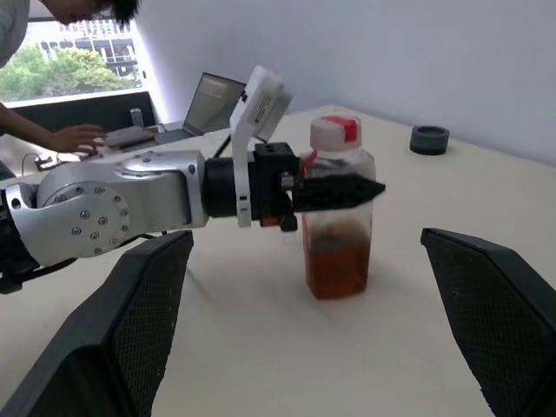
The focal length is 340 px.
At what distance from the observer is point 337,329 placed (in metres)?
0.285

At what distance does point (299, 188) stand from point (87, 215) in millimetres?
147

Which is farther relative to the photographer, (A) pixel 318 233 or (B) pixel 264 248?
(B) pixel 264 248

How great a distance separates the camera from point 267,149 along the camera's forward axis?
26.8cm

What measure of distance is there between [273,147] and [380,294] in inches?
6.61

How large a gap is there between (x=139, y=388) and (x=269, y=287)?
27.0 cm

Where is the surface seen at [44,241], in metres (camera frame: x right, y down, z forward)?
(-0.149, 0.021, 0.220)

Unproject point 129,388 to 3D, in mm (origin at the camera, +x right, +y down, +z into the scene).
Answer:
(-26, 33, 62)

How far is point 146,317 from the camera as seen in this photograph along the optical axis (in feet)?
0.226

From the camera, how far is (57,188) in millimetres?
219

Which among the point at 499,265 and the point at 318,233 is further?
the point at 318,233

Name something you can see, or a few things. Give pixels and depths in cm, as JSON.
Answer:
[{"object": "bottle", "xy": [337, 259], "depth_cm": 29.0}]

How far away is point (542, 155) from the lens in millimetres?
557

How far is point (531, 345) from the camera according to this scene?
0.061 metres

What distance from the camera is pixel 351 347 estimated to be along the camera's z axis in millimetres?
269

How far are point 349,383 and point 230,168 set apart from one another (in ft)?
0.590

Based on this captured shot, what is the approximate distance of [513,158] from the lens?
57.2cm
